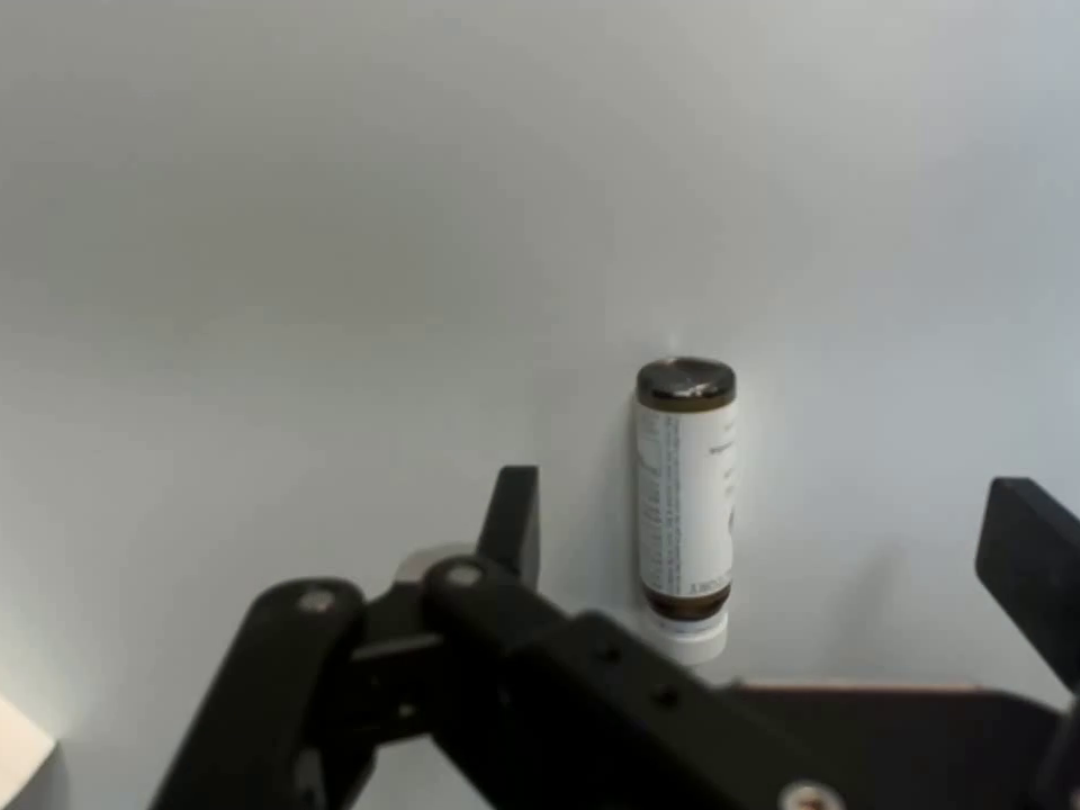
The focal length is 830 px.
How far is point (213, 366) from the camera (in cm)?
21.0
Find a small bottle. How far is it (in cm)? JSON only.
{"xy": [687, 474], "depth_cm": 19.0}
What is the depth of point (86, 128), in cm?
19.0
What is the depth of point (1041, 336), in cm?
19.9
